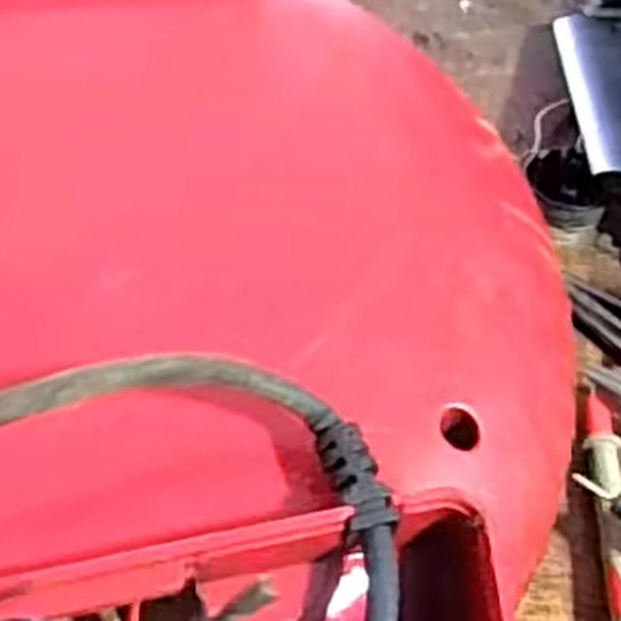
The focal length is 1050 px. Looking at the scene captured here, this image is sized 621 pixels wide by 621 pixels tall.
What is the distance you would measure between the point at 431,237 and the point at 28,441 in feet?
0.422

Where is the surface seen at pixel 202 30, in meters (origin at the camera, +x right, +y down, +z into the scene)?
(-0.039, -0.100, 0.368)

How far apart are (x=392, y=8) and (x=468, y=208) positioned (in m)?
0.219

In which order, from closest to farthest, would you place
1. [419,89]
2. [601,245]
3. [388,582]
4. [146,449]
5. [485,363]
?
[388,582] < [146,449] < [485,363] < [419,89] < [601,245]

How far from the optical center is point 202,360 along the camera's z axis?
0.247 m

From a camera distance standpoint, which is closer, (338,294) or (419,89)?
(338,294)

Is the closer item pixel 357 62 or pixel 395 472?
pixel 395 472

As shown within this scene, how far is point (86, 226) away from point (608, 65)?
0.248 m

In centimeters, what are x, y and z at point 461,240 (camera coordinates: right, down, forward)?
(4.5, -2.1, 31.1)

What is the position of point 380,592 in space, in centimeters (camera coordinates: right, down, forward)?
(1.5, 6.1, 23.3)

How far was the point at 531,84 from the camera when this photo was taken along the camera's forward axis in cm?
47.5

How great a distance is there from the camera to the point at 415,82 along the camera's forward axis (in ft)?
1.178

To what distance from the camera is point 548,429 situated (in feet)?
0.977

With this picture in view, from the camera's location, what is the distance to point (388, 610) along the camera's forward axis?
0.753ft

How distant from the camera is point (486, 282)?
0.305 m

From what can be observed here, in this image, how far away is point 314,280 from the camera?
0.975 feet

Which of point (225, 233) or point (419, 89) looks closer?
point (225, 233)

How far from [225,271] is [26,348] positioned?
0.059 metres

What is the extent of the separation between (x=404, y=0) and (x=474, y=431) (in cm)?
29.8

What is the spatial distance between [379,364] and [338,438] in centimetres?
3.5

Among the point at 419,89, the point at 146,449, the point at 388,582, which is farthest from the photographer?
the point at 419,89

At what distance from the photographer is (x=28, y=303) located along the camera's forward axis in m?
0.286

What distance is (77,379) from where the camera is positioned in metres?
0.236
